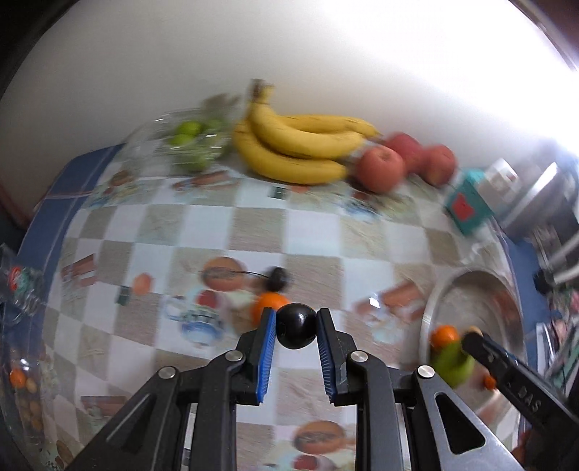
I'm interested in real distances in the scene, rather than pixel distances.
1. Distance between the spot at [219, 149] and the spot at [229, 131] please
0.031m.
2. In terms of distance from the camera, by what margin does the spot at [187, 128] exceed the spot at [312, 364]?
0.114m.
3. How long would a straight line from the spot at [214, 171] to the spot at [158, 180] be?
0.097m.
4. Estimate the distance from the camera to the spot at [125, 376].
0.168m.
5. What's the z-distance of the spot at [158, 180] from the camera?
0.298m.
6. How far from the camera would you say the spot at [214, 171] is?
0.310m.
7. Is the spot at [219, 149] less than 0.1m away from where the picture was taken?
No.
